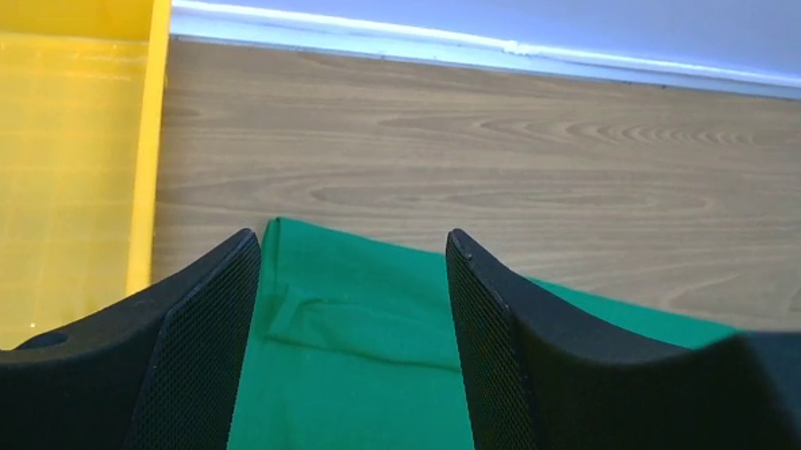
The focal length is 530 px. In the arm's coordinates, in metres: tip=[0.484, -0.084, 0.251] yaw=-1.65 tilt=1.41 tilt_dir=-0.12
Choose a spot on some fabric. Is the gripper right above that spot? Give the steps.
Fabric: pixel (351, 406)
Going straight down, the gripper lands at: (272, 372)
Gap right in the picture ≈ 0.054 m
Gap up in the picture ≈ -0.019 m
Picture right, in the arm's axes = (cos(yaw), sin(yaw)) = (cos(-1.65), sin(-1.65)) = (-0.079, -0.997)
Picture up, in the arm's axes = (-sin(yaw), cos(yaw)) = (0.997, -0.079)
Move = gap right × picture right + gap up × picture up = 0.054 × (-0.079, -0.997) + (-0.019) × (0.997, -0.079) = (-0.023, -0.052) m
New position = tip + move = (0.484, -0.084) + (-0.023, -0.052) = (0.461, -0.136) m
Length of the move = √((-0.023)² + (-0.052)²) = 0.057 m
Lined up (within 0.02 m)? 0.057 ≥ 0.02, so no
